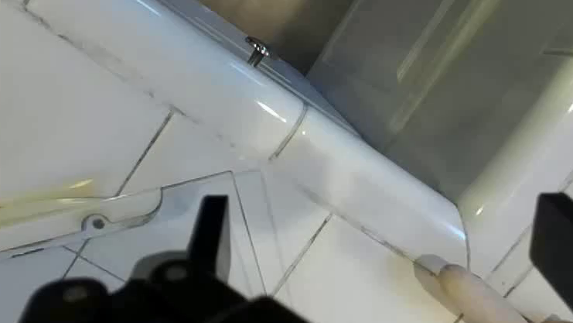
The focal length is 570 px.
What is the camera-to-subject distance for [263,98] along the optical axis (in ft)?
1.043

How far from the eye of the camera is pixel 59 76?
0.302 meters

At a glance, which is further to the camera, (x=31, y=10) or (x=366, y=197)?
(x=366, y=197)

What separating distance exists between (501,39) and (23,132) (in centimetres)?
36.8

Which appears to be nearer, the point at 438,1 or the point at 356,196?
the point at 356,196

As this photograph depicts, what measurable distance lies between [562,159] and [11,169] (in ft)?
1.055

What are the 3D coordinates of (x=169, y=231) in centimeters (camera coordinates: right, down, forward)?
(-6.8, 4.1, 33.2)

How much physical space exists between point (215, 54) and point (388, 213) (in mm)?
139

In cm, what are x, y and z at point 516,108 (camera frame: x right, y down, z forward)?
(15.0, -3.5, 37.4)

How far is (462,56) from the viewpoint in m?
0.521

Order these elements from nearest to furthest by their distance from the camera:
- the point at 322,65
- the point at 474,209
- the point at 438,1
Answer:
the point at 474,209 → the point at 438,1 → the point at 322,65

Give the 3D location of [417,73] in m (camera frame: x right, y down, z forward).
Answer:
(0.133, -0.089, 0.574)

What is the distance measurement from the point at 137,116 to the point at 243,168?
66 millimetres

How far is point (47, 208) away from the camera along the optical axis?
1.042ft

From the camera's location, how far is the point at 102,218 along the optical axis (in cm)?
28.6

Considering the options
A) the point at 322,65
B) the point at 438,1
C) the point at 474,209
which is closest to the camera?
the point at 474,209

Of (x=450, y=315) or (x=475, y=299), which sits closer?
(x=475, y=299)

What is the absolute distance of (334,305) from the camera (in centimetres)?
35.6

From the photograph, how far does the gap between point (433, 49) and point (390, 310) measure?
0.311 meters

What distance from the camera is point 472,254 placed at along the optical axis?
1.165ft

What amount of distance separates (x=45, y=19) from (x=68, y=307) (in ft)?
0.761

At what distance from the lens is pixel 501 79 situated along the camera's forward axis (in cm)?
42.3

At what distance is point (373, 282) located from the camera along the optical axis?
354mm
